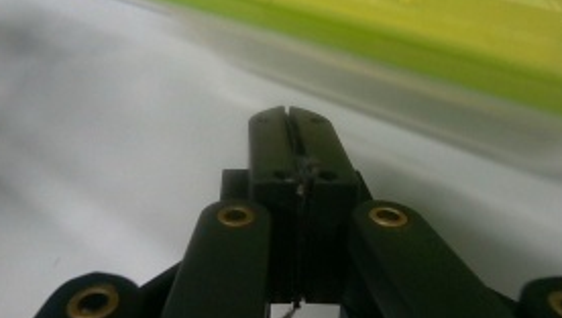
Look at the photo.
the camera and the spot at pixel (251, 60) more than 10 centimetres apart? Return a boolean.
true
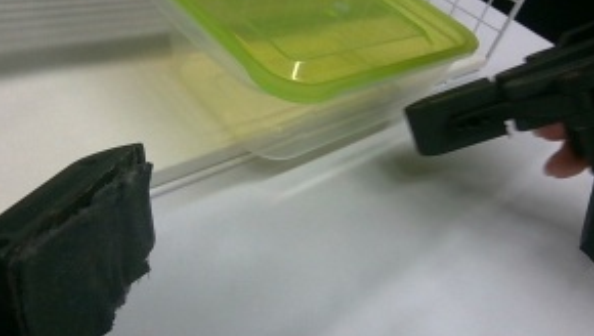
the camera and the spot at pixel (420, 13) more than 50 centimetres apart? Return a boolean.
false
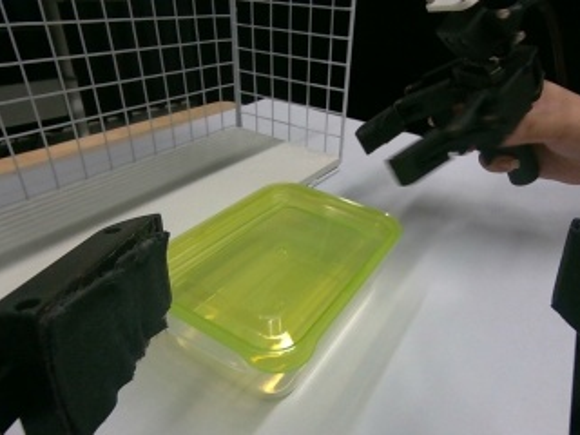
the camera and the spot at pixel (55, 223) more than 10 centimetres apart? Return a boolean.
true
